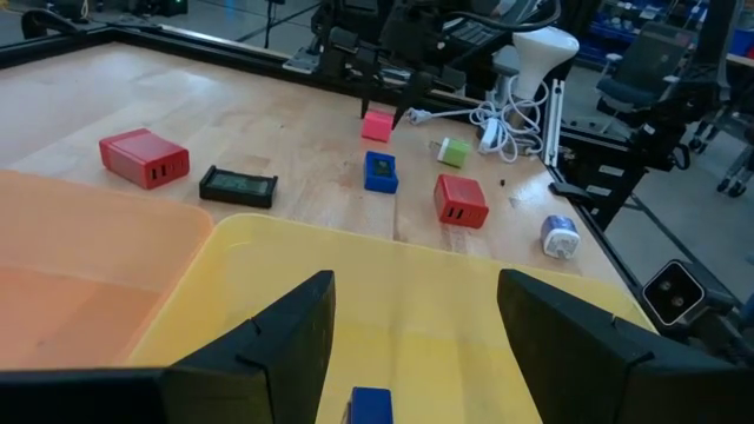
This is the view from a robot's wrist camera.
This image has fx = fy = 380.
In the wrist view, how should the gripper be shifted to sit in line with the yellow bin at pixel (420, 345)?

Move 16 mm to the right and 112 mm down to align with the yellow bin at pixel (420, 345).

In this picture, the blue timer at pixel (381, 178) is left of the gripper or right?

Looks like left.

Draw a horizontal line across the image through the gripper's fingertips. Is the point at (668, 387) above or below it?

In the image, the point at (668, 387) is below the gripper's fingertips.

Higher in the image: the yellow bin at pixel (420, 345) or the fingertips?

In the image, the fingertips appear higher than the yellow bin at pixel (420, 345).

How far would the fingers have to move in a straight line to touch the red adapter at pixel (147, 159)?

Approximately 301 mm.

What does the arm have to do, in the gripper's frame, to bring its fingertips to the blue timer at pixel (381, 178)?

Using the gripper's own axes, the move from the fingertips to the blue timer at pixel (381, 178) is 10 mm to the left, 45 mm down and 296 mm forward.

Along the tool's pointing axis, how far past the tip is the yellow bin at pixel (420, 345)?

Roughly 113 mm ahead of the tips.

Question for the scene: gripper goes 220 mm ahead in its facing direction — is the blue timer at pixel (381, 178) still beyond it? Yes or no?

Yes.

